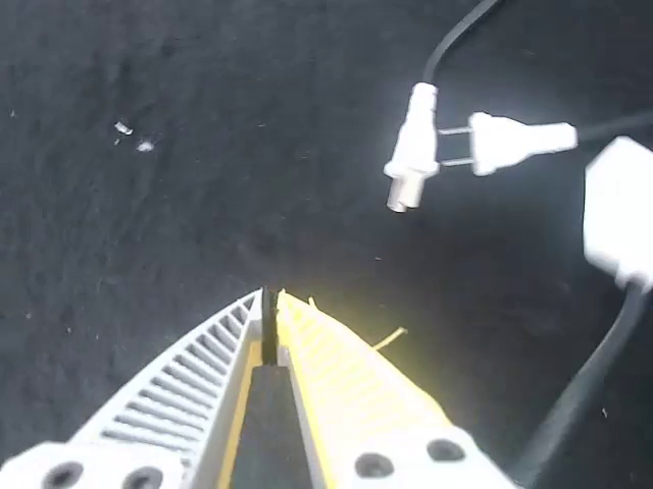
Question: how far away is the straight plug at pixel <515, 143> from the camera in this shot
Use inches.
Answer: 7.5 inches

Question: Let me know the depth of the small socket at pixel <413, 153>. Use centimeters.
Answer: 19.0 centimeters

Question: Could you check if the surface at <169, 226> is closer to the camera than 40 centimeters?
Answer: Yes

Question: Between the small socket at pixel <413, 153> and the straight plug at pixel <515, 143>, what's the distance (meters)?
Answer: 0.042 meters

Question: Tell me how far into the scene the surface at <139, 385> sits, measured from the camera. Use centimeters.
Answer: 9.0 centimeters

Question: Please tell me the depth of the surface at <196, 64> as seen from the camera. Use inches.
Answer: 8.0 inches

